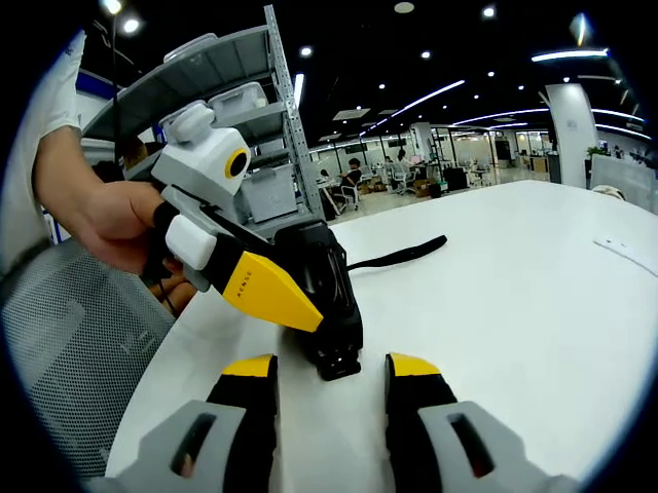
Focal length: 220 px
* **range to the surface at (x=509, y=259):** 0.179 m
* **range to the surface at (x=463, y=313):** 0.139 m
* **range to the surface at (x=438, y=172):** 4.195 m
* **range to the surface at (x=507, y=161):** 4.344 m
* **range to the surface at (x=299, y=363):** 0.139 m
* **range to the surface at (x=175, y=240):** 0.093 m
